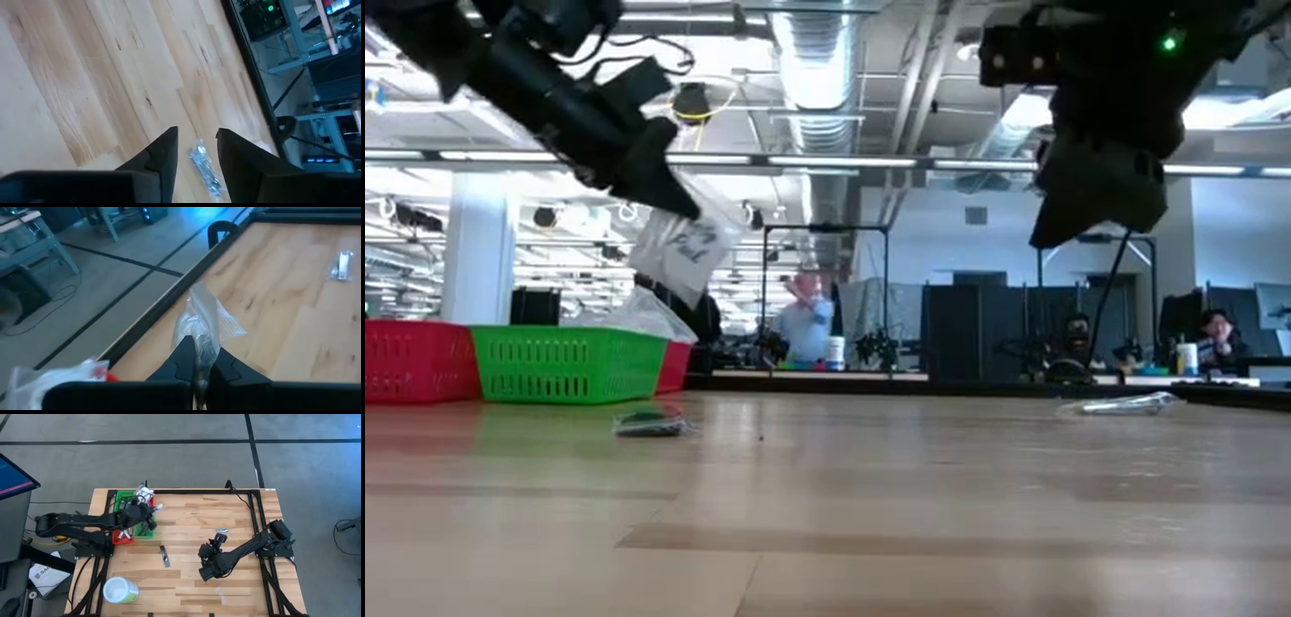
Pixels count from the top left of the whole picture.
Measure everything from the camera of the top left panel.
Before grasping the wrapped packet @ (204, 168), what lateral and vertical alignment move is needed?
24 millimeters right, 133 millimeters down
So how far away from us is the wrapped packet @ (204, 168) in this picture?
274 millimeters
